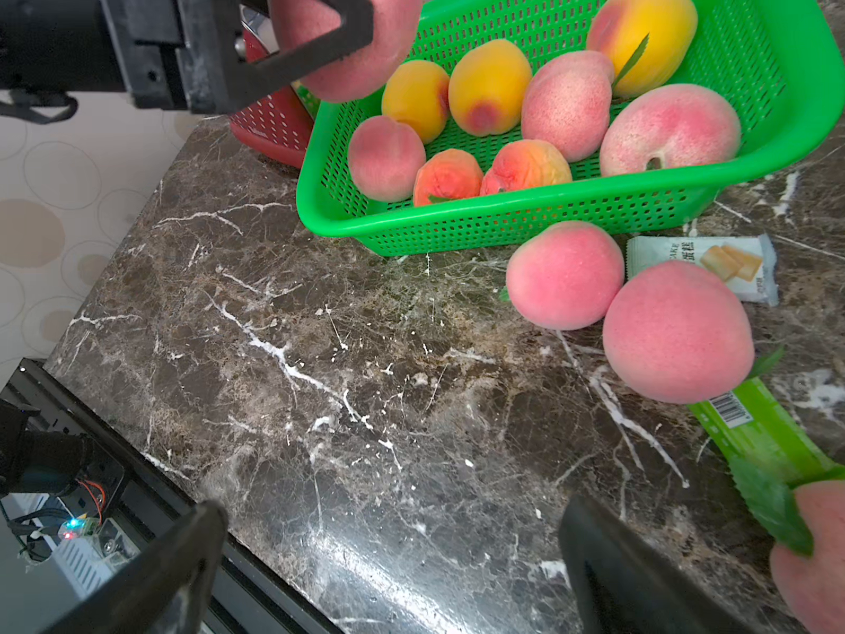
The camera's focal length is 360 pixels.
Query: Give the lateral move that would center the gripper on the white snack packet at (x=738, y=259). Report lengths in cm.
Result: 24.1 cm right
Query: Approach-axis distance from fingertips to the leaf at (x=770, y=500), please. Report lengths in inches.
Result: ~2.6 in
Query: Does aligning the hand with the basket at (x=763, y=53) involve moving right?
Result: yes
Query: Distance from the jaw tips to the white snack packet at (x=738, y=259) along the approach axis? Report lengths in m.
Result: ~0.181 m
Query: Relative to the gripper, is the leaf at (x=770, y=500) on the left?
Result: no
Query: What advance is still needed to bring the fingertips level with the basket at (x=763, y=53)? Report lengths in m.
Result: ~0.222 m
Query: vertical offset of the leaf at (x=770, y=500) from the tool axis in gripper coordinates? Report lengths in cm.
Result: 7.9 cm down
